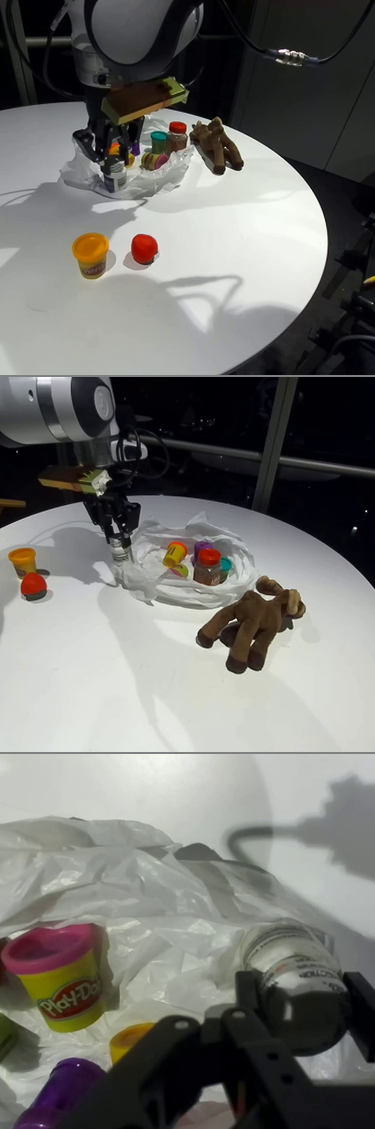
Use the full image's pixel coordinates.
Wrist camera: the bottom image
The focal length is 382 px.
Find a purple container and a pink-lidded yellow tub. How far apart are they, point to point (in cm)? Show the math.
Purple container: pixel (62, 1092), depth: about 26.3 cm
Pink-lidded yellow tub: pixel (62, 978), depth: about 21.4 cm
Difference across the image: about 8.6 cm
Depth difference = 26.3 - 21.4 = 4.9 cm
Distance = sqrt(difference across the image^2 + depth difference^2) = sqrt(8.6^2 + 4.9^2) = 9.9 cm
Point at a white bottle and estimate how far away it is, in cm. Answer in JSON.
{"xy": [296, 962], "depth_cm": 15.9}
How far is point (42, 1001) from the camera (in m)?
0.220
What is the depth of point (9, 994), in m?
0.267
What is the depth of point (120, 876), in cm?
19.0
